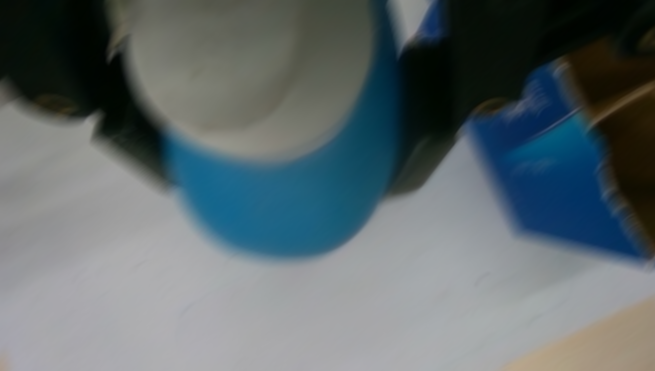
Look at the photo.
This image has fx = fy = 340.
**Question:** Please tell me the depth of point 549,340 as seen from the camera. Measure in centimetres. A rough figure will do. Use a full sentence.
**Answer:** From where the picture was taken, point 549,340 is about 35 cm away.

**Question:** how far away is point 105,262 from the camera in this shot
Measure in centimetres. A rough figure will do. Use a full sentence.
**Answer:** In camera coordinates, point 105,262 has a depth of 37 cm.

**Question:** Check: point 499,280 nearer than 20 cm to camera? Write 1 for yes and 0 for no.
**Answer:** 0

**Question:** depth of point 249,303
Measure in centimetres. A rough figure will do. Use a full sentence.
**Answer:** The image puts point 249,303 at a depth of 37 cm.

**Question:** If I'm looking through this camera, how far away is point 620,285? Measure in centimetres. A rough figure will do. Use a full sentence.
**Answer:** Measured from the camera, point 620,285 is 35 cm away.

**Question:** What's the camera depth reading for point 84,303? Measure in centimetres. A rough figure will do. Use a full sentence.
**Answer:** As far as I can tell, point 84,303 is 37 cm from the camera.

